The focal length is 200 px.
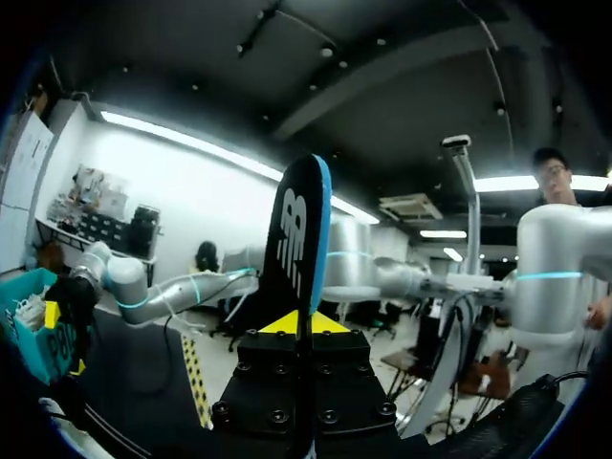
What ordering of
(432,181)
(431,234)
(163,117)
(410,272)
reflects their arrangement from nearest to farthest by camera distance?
(410,272) < (163,117) < (432,181) < (431,234)

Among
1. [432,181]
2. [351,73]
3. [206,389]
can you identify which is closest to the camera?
[206,389]

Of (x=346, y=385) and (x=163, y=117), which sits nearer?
(x=346, y=385)

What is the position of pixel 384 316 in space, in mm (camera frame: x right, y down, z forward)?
(1688, 1751, 3864)

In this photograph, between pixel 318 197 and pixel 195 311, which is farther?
pixel 195 311

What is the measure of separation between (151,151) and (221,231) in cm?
174.9

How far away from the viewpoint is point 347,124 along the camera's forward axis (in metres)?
2.543

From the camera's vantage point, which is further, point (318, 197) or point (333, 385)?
point (318, 197)

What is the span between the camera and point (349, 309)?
402.9cm

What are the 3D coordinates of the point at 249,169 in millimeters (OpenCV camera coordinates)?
(-966, -1095, 3199)

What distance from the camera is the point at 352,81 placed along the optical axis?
1.485m

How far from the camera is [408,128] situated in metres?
2.192

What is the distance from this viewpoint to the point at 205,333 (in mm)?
2087

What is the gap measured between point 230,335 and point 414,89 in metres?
3.648

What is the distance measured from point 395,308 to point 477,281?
13.054ft

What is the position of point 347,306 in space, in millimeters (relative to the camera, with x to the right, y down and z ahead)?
(792, 1380, 3654)

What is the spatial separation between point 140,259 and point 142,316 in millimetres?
2261

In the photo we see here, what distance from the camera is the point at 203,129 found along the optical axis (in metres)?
2.435

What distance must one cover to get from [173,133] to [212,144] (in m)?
0.634

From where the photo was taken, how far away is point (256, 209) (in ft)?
10.805

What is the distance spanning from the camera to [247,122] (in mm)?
2813

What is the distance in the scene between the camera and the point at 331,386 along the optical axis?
5.8cm

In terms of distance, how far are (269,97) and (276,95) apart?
5.33 inches
